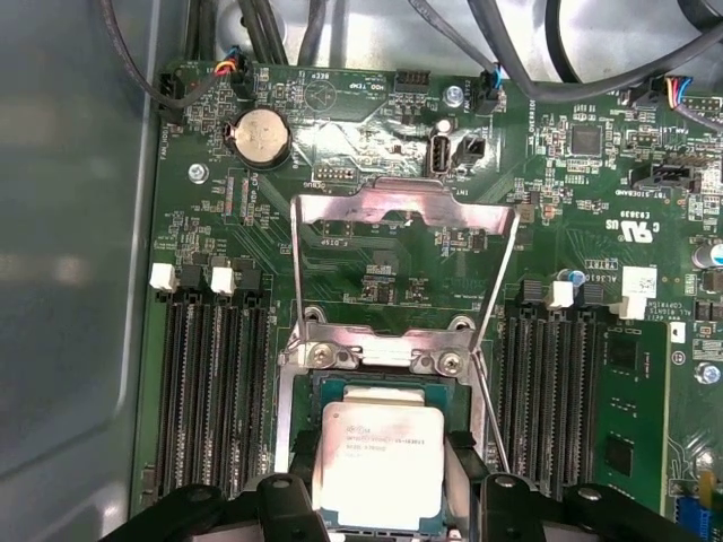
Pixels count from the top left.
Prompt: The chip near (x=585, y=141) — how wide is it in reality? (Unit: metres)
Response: roughly 0.011 m

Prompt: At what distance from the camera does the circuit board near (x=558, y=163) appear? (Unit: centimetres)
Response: roughly 16.9 cm

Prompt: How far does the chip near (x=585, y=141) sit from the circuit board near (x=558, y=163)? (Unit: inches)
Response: roughly 0.5 in

